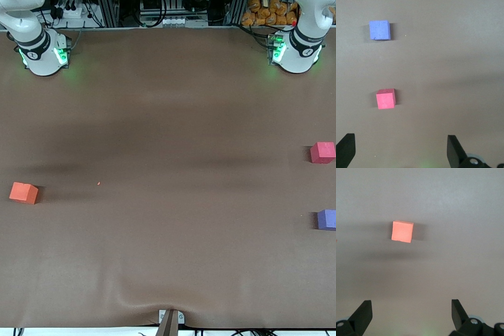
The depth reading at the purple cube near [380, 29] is 50.7 centimetres.
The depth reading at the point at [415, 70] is 60.6 centimetres.
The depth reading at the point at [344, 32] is 55.4 centimetres.
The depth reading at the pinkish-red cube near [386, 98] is 56.4 centimetres.
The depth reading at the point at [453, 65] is 61.2 centimetres.
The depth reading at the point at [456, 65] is 61.3 centimetres.
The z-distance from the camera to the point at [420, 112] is 64.8 centimetres.
